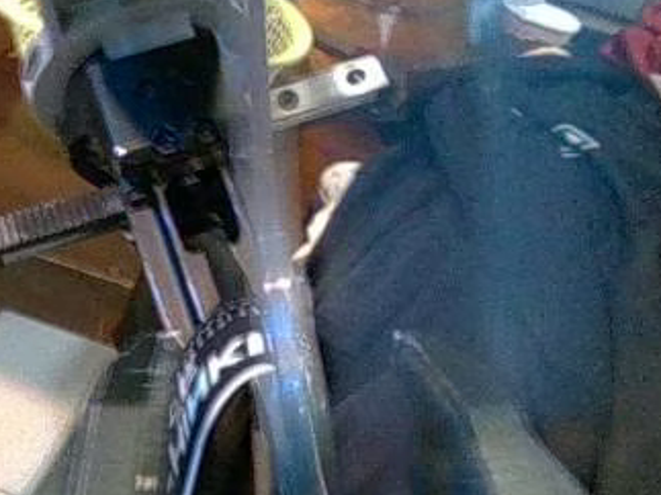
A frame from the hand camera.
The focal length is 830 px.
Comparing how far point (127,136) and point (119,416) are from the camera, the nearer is point (119,416).
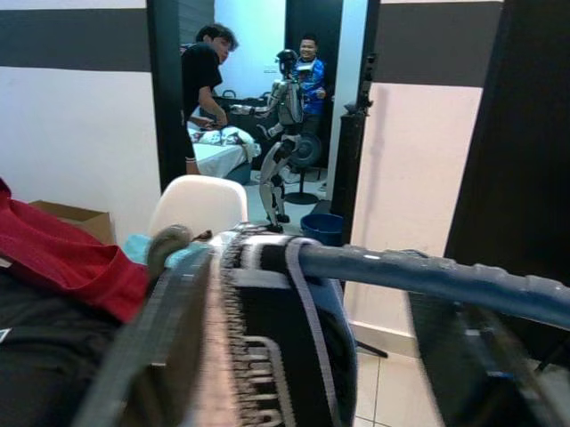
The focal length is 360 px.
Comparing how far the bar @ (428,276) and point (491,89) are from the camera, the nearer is the bar @ (428,276).
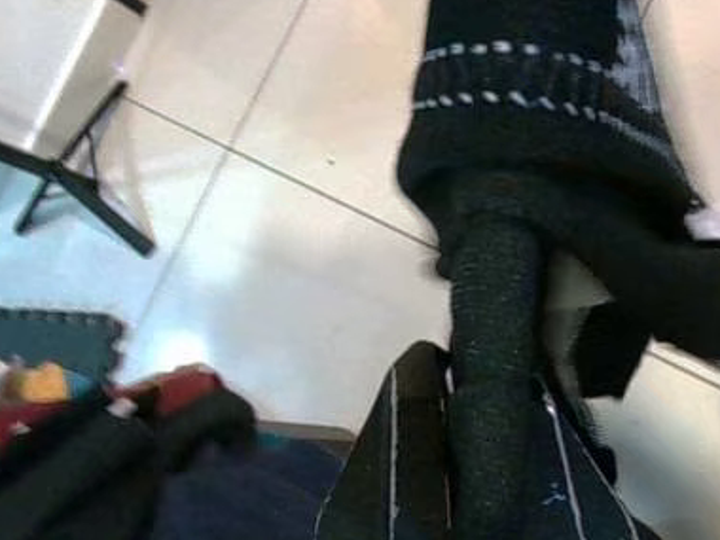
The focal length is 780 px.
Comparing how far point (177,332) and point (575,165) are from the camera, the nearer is point (575,165).
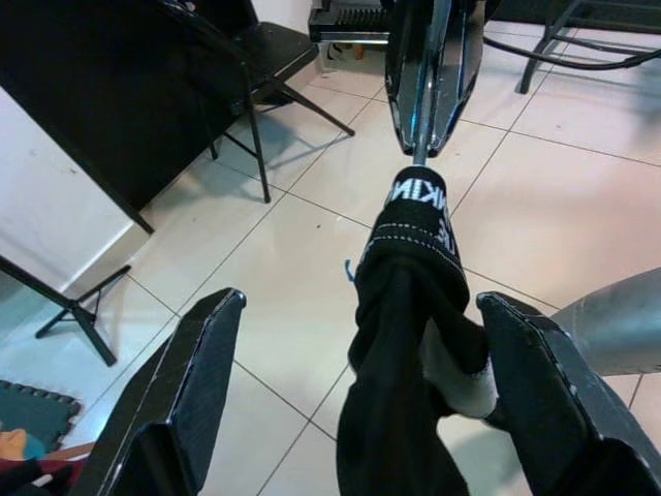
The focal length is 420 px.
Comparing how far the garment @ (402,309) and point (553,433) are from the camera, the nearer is point (553,433).
